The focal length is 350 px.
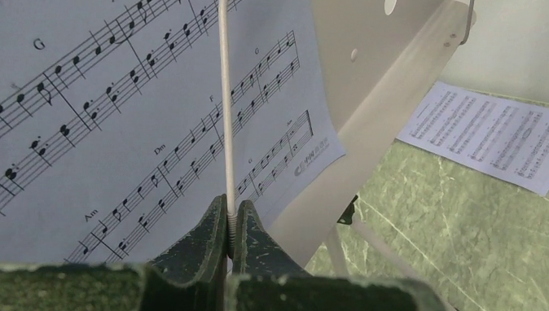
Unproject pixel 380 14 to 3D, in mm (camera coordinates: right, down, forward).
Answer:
(78, -104, 267)

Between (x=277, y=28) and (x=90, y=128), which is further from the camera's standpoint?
(x=277, y=28)

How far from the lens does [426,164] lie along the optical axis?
2.433 ft

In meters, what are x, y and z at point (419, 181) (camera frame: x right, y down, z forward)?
(0.289, 0.053, 0.718)

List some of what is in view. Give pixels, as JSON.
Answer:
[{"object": "thin white rod", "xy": [226, 98]}]

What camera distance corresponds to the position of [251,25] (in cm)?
18.0

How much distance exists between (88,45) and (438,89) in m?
0.887

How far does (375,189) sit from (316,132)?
53.1 cm

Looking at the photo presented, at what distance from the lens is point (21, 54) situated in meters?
0.114

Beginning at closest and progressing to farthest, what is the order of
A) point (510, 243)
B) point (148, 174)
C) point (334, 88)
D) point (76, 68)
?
1. point (76, 68)
2. point (148, 174)
3. point (334, 88)
4. point (510, 243)

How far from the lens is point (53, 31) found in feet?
0.392

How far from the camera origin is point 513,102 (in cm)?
78.9

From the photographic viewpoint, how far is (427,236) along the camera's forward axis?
0.641 metres

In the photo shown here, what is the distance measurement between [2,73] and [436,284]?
63.7cm

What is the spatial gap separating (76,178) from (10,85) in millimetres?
42

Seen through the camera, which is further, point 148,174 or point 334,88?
point 334,88

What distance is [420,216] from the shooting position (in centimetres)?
66.9

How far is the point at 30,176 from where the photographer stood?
0.126 meters
